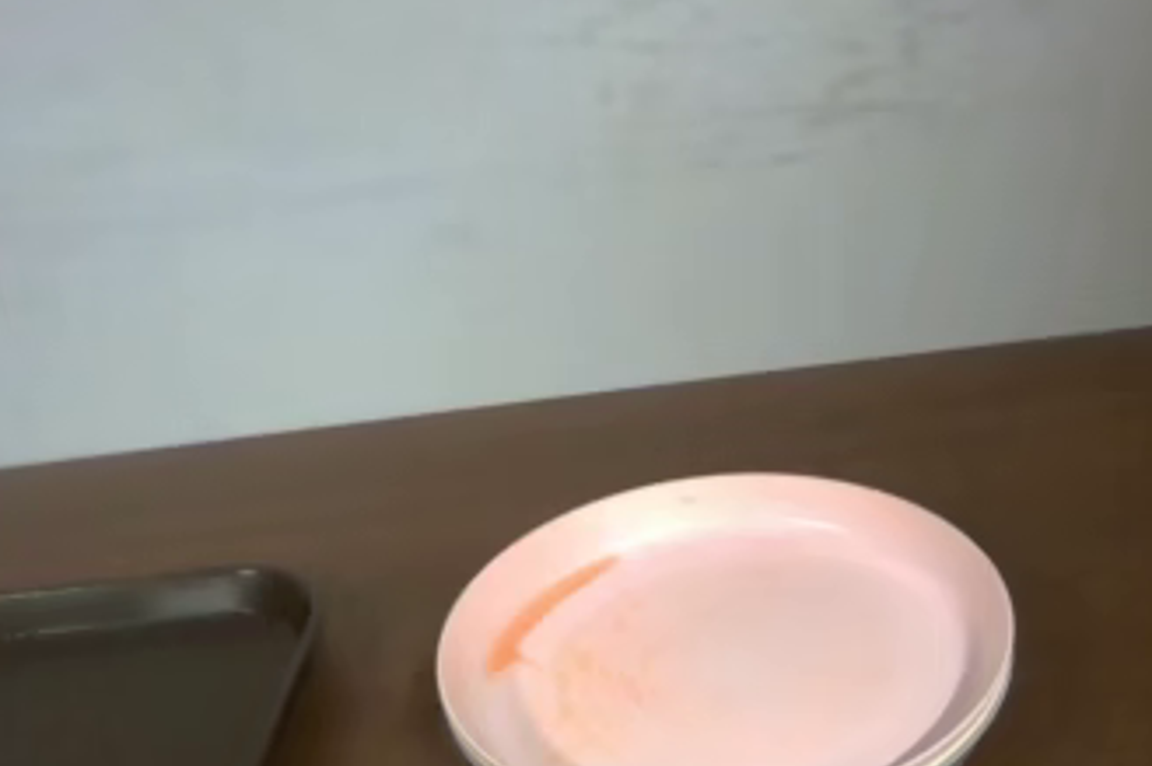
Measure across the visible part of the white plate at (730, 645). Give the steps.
Real span ≈ 18.7 cm
Edge pixels: (438, 676), (1010, 624)
Apparent span = √((1010 - 438)² + (676 - 624)²) = 574 px
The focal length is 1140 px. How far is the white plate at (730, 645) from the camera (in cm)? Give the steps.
Depth = focal length · real span / apparent span = 1140 · 18.7 / 574 = 37.1 cm
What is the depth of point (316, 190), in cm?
57.2
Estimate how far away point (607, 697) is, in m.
0.38
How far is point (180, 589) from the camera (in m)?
0.47
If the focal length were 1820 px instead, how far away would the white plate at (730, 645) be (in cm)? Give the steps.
Depth = focal length · real span / apparent span = 1820 · 18.7 / 574 = 59.3 cm
